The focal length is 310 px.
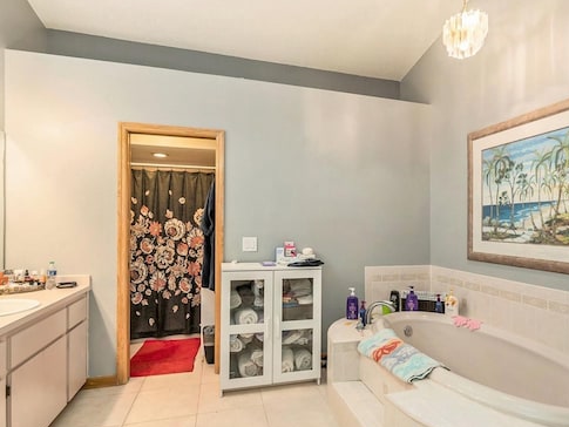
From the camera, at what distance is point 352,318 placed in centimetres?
253

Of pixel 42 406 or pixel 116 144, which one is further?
pixel 116 144

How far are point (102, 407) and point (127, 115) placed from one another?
2.11 m

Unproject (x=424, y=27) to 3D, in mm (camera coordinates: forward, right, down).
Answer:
(2617, 1223, -1612)

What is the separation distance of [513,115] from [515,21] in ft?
2.04

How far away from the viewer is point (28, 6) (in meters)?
2.68

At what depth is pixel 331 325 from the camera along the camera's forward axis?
250cm

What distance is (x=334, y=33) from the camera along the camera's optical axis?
109 inches

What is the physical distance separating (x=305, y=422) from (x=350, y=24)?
305 cm

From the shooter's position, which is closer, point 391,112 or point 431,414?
point 431,414

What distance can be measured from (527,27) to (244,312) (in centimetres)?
276

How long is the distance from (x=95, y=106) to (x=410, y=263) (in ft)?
9.67

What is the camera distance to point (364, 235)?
9.31ft

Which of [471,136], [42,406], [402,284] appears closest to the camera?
[42,406]

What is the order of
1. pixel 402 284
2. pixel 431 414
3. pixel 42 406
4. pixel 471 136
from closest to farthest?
pixel 431 414
pixel 42 406
pixel 471 136
pixel 402 284

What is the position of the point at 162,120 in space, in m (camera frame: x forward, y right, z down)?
(2.62, -0.95, -0.74)

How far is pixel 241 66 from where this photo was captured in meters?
3.22

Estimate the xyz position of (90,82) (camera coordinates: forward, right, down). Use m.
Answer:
(2.57, -1.44, -0.99)

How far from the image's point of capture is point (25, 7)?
2.63 meters

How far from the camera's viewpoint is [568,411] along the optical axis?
40.8 inches

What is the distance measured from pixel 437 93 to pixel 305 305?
7.43 feet

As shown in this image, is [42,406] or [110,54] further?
[110,54]

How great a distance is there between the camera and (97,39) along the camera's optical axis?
9.94 feet
